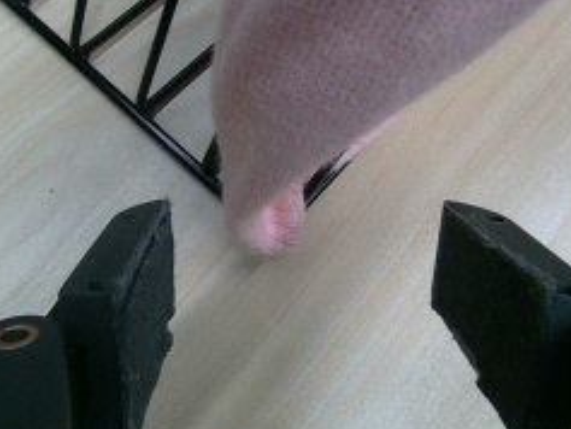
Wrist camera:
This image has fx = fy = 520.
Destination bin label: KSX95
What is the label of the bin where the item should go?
The item should go in the bin labelled KSX95.
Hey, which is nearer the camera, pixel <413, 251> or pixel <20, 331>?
pixel <20, 331>
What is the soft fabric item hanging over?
It is hanging over the edge of a black metal rack.
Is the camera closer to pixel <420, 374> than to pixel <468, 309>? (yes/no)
no
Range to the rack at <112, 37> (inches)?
approximately 7.4 inches
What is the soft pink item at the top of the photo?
It is a piece of pink cloth.
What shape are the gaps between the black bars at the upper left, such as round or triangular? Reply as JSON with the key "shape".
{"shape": "triangular"}
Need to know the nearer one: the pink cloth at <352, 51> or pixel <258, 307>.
the pink cloth at <352, 51>
